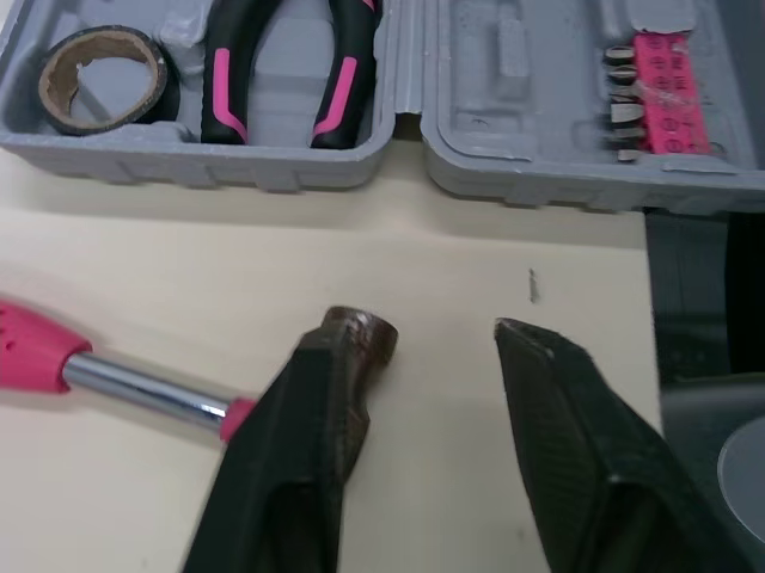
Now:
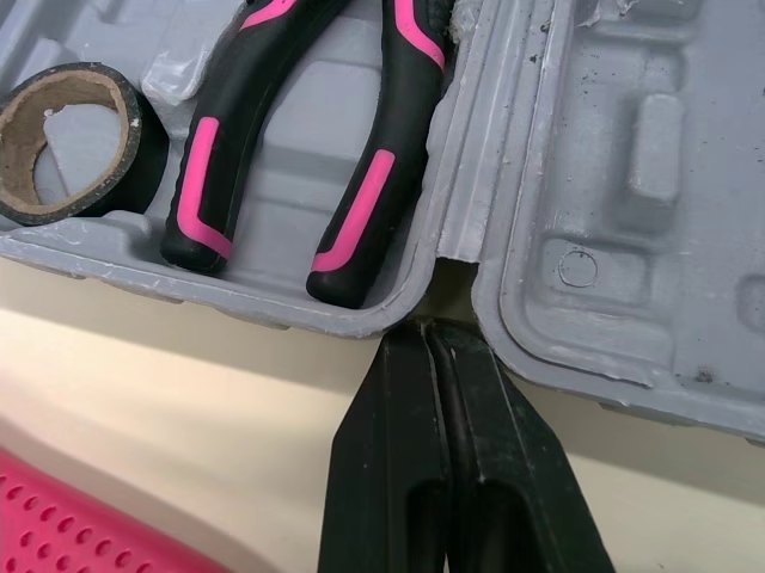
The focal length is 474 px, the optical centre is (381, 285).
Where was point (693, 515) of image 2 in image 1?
[577, 265]
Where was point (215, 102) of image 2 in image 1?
[223, 39]
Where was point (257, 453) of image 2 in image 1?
[287, 284]
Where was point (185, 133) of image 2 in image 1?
[198, 68]
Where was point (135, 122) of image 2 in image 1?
[161, 60]
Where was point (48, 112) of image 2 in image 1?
[79, 66]
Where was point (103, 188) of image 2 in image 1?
[147, 105]
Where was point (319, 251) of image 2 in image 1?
[317, 121]
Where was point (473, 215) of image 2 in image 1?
[413, 87]
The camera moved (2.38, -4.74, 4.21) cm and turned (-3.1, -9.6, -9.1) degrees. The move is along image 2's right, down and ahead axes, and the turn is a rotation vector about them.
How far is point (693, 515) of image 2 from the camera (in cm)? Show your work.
Match in image 1: (577, 265)
Lens distortion: small
Corrected for the turn = (577, 265) rotated by (3.1, 9.6, 9.1) degrees = (681, 277)
Parallax in y = 277 − 515 = -238 px
Pixels from centre = 277 − 285 = -8 px
Depth = (focal length × move down − pixels from centre × move ahead) / parallax = (474 × (-4.74) − (-8) × 4.21) / (-238) = (-2246.76 − (-33.68)) / (-238) = -2213.08 / (-238) = 9.3 cm
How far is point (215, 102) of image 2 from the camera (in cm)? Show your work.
Match in image 1: (223, 39)
Lens distortion: small
Corrected for the turn = (223, 39) rotated by (3.1, 9.6, 9.1) degrees = (346, -1)
Parallax in x = 346 − 215 = 131 px
Pixels from centre = 346 − 381 = -35 px
Depth = (focal length × move right − pixels from centre × move ahead) / parallax = (474 × 2.38 − (-35) × 4.21) / 131 = (1128.12 − (-147.35)) / 131 = 1275.47 / 131 = 9.7 cm
